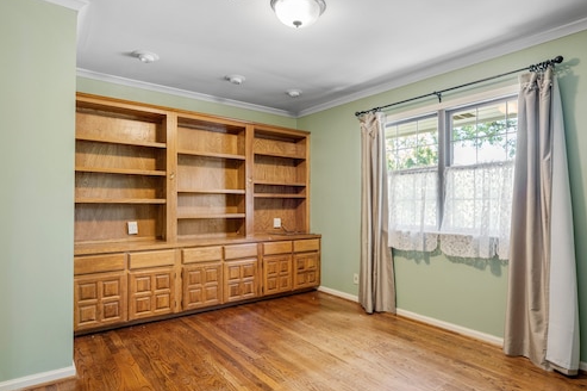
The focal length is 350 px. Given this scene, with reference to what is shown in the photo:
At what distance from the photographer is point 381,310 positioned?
3847mm

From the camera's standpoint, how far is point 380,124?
3.92m

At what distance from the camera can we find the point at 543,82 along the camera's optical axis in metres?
2.61

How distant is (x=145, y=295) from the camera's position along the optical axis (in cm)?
357

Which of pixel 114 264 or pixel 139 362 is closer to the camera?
pixel 139 362

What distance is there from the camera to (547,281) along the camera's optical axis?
2.53m

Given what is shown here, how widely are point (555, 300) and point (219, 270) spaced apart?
125 inches

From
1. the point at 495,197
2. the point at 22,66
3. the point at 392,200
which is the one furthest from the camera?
the point at 392,200

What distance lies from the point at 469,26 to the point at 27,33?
313 centimetres

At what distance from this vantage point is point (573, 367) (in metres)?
2.33

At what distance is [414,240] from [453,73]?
1.70 meters

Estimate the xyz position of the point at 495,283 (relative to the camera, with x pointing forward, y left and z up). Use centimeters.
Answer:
(298, -179, -77)

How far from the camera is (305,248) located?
186 inches

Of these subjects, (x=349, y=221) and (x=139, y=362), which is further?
(x=349, y=221)

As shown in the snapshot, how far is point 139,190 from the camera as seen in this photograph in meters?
4.16

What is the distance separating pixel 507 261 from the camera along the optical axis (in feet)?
9.53

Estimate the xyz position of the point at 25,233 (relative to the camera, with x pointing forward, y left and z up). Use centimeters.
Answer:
(236, 173, -25)

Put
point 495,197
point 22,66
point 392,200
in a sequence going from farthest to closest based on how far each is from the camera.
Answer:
point 392,200, point 495,197, point 22,66

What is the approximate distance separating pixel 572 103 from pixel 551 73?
0.90 feet

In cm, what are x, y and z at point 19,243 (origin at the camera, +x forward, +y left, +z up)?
(234, 175, -31)

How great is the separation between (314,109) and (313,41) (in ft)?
6.77

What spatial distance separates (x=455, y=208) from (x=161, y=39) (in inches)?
119
